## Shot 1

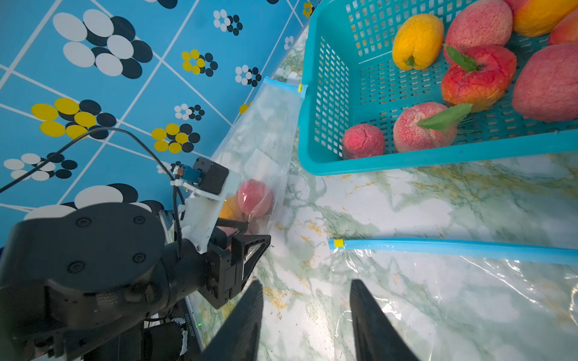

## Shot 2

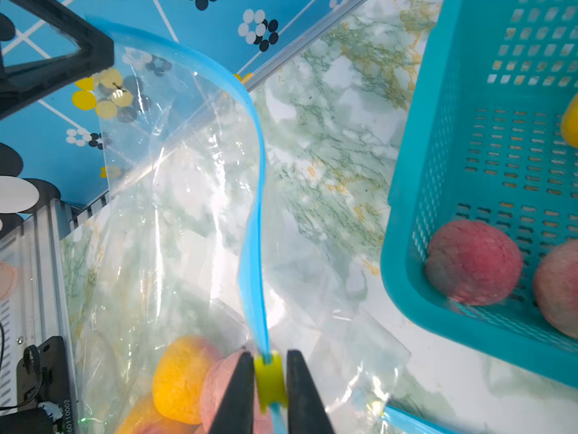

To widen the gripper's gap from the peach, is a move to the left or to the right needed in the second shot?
Right

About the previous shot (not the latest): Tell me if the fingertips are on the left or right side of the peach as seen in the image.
Left

